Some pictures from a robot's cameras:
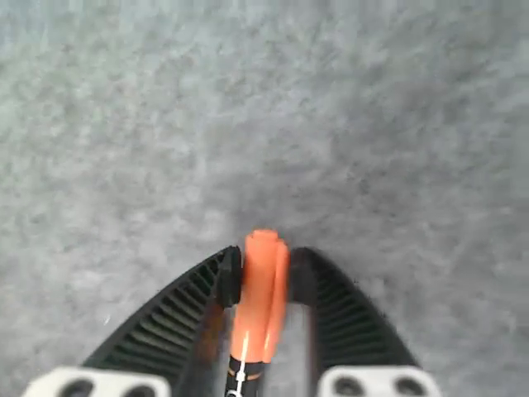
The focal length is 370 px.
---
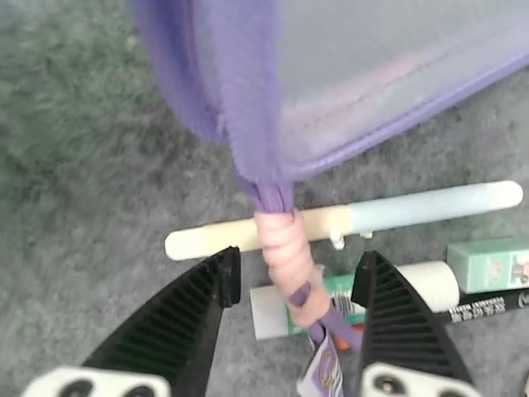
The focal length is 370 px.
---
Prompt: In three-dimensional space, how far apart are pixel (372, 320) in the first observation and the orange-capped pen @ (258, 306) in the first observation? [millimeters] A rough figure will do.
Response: Taking depth into account, pixel (372, 320) in the first observation and the orange-capped pen @ (258, 306) in the first observation are 43 mm apart.

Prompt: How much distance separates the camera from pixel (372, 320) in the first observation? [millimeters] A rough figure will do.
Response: The distance from the camera to pixel (372, 320) in the first observation comes out to 97 mm.

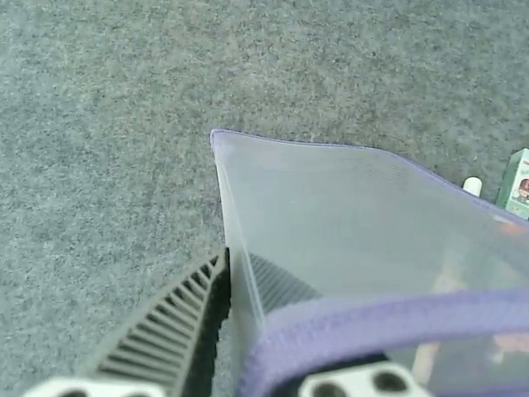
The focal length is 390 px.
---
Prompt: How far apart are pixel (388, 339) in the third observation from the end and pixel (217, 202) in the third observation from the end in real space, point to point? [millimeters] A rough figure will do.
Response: Measured point to point, pixel (388, 339) in the third observation from the end and pixel (217, 202) in the third observation from the end are 79 mm apart.

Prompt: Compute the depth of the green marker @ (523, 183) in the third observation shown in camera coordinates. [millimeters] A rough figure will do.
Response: In camera coordinates, the green marker @ (523, 183) in the third observation shown has a depth of 257 mm.

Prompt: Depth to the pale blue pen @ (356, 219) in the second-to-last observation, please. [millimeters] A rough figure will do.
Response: The pale blue pen @ (356, 219) in the second-to-last observation appears at a camera distance of 154 mm.

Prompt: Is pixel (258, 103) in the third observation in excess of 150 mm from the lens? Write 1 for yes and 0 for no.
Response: 1

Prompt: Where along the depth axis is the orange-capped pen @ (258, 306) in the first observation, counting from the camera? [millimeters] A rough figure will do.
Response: As far as I can tell, the orange-capped pen @ (258, 306) in the first observation is 127 mm from the camera.

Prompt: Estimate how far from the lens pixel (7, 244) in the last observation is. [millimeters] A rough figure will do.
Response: From the lens, pixel (7, 244) in the last observation is about 224 mm away.

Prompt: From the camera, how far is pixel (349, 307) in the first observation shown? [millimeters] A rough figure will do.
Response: Relative to the camera, pixel (349, 307) in the first observation shown sits at a depth of 102 mm.

